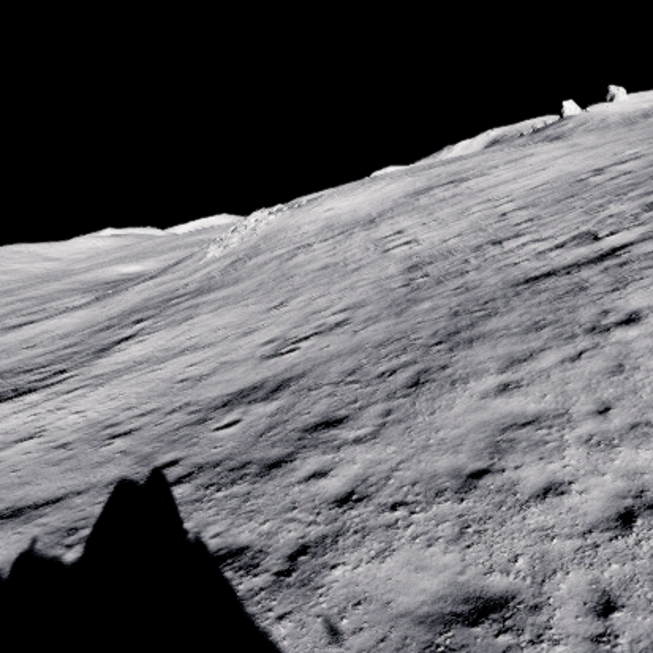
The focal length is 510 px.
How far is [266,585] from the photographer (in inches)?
292

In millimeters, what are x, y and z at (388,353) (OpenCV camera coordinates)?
(1695, 760, 14293)

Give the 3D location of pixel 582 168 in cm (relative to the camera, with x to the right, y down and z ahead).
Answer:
(1380, -855, 2851)

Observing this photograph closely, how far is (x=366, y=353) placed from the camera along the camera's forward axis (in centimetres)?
1475

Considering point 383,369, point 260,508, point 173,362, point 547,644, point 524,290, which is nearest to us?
point 547,644

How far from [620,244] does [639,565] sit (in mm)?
12612

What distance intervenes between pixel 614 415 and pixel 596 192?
17.0 meters

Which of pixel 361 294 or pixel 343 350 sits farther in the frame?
pixel 361 294

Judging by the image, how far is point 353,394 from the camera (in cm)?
1262

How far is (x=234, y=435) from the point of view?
12.4 metres

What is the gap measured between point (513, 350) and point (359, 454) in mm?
4716

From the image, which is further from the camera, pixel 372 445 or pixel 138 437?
pixel 138 437

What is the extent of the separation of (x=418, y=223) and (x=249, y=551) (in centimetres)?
2398

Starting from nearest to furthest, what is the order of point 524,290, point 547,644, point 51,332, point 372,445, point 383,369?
point 547,644
point 372,445
point 383,369
point 524,290
point 51,332

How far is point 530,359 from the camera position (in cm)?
1157

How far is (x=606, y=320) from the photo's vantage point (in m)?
12.2

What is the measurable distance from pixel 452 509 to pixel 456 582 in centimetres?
137

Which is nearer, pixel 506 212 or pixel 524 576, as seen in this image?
pixel 524 576

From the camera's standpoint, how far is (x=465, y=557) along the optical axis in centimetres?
700

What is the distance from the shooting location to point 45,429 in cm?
1672

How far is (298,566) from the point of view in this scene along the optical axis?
763 cm

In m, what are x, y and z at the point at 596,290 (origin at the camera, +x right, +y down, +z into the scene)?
(7.08, -0.95, 13.85)

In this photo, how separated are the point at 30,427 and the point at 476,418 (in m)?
15.3
